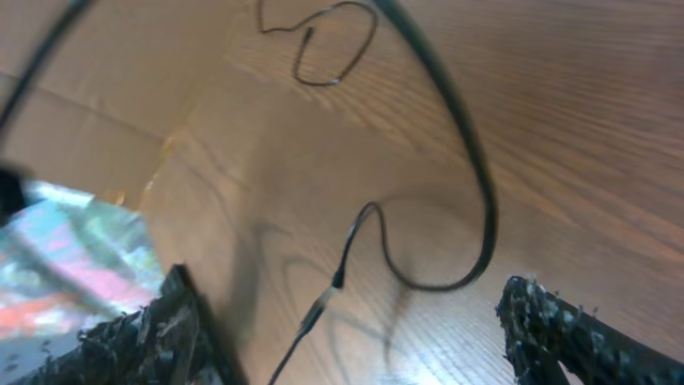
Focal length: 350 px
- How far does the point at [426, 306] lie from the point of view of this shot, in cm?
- Estimated at 34 centimeters.
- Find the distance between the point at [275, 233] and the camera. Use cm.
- Roughly 52 centimeters.
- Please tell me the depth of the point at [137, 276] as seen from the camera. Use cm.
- I'd say 101 centimeters.
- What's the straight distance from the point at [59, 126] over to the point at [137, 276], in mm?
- Looks like 472 millimeters.
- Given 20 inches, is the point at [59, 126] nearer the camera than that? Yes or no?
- No
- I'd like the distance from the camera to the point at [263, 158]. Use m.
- I'd estimate 0.60 meters.
